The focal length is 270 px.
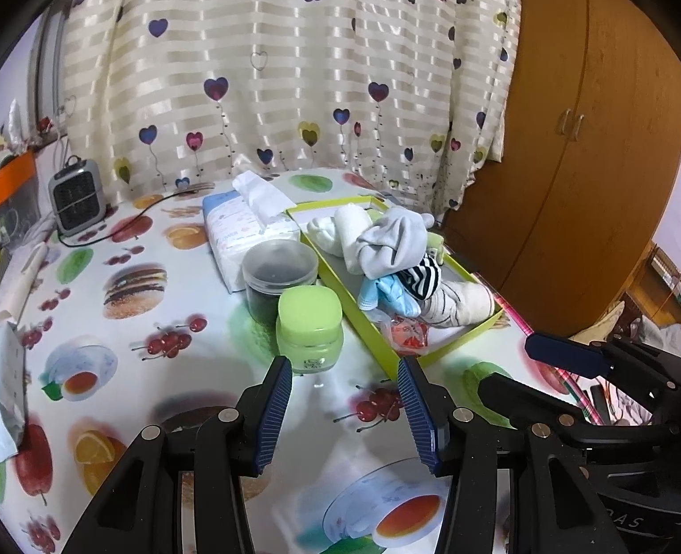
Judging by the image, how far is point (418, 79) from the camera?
67.2cm

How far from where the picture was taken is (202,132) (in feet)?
1.773

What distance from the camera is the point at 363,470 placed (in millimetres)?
163

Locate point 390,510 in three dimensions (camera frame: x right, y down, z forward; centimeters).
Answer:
(3.5, 16.2, 13.7)

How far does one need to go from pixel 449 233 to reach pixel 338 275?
3.258ft

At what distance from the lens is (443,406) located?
7.9 cm

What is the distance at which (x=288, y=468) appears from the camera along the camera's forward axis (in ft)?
0.517

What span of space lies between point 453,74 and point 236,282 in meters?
0.965

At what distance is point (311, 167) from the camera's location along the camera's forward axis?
0.747 m

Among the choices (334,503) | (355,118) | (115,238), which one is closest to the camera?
(334,503)

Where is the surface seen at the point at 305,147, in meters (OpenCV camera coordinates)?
(-0.100, -0.367, 0.708)

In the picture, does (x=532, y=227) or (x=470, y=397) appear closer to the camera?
(x=470, y=397)

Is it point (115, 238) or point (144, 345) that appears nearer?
point (144, 345)

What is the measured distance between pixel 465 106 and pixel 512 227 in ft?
1.549

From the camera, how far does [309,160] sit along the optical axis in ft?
2.413

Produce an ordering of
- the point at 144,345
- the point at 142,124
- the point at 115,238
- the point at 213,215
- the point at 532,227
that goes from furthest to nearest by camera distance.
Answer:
the point at 532,227, the point at 142,124, the point at 115,238, the point at 213,215, the point at 144,345

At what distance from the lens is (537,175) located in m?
0.715

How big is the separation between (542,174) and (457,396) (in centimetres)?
88.4

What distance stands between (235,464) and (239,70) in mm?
719

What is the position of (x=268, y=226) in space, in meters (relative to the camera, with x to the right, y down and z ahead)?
(-0.073, -0.051, 0.267)

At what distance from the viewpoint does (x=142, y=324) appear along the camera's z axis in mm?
230

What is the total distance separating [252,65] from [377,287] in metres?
0.607

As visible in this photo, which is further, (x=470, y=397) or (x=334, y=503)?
(x=470, y=397)
